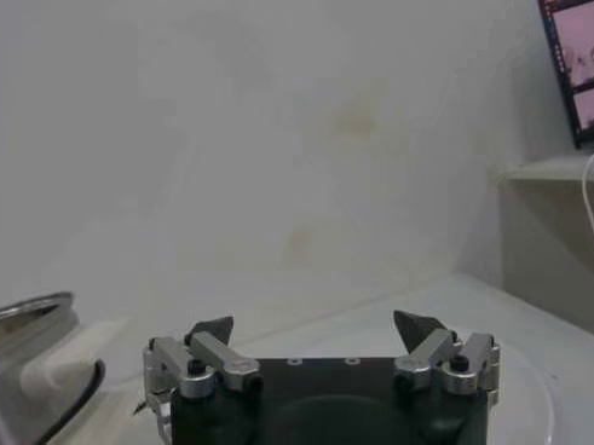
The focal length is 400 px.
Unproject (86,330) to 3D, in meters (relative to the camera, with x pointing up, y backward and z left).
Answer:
(-0.086, -0.312, 0.167)

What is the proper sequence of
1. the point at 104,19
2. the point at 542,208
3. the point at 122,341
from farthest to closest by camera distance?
the point at 542,208 → the point at 122,341 → the point at 104,19

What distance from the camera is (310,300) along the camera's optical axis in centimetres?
72.2

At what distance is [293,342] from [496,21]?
0.669m

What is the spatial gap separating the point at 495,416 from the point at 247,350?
41.1cm

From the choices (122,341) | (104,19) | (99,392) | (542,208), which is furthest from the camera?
(542,208)

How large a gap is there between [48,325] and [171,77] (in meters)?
0.471

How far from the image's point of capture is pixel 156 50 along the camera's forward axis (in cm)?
63.6

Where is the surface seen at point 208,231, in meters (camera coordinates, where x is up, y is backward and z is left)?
(-0.016, -0.684, 0.151)

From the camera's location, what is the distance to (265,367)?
0.163 metres

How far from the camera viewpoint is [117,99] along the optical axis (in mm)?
638

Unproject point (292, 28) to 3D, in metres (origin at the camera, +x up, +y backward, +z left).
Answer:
(0.321, -0.664, 0.008)

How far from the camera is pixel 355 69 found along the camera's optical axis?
0.690 metres

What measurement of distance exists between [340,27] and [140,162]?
404 millimetres

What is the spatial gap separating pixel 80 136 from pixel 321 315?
19.89 inches

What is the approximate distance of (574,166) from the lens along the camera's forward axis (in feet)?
1.868

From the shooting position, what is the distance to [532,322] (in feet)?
1.677

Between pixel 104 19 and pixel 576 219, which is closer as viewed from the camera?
pixel 104 19

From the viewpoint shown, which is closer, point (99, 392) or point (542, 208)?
point (99, 392)

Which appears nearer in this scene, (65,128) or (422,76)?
(65,128)

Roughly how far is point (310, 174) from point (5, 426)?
0.542 metres

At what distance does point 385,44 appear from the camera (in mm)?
692

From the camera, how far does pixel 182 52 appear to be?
0.642 m
